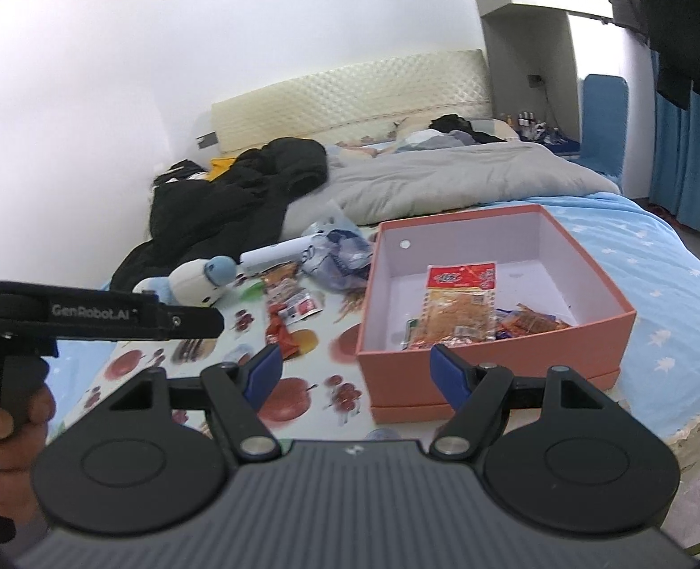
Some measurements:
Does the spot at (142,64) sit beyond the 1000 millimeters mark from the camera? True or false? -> True.
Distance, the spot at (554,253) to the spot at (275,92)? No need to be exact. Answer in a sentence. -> The vector from the spot at (554,253) to the spot at (275,92) has a length of 1934 millimeters.
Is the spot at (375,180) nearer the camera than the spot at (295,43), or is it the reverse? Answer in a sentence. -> Of the spot at (375,180) and the spot at (295,43), the lower depth value goes to the spot at (375,180).
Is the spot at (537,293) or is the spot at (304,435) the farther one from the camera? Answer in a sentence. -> Checking the spot at (537,293) against the spot at (304,435), the farther from the camera turns out to be the spot at (537,293).
